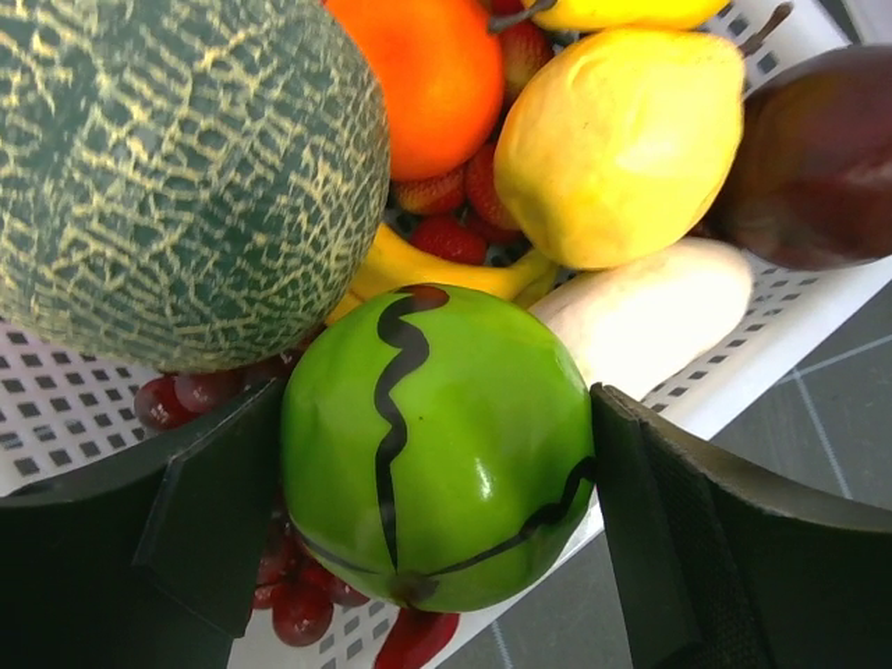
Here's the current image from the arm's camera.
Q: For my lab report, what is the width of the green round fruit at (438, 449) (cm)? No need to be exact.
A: About 7 cm
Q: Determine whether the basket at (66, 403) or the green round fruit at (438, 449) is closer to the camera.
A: The green round fruit
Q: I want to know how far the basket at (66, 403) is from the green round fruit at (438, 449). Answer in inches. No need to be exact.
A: About 7 in
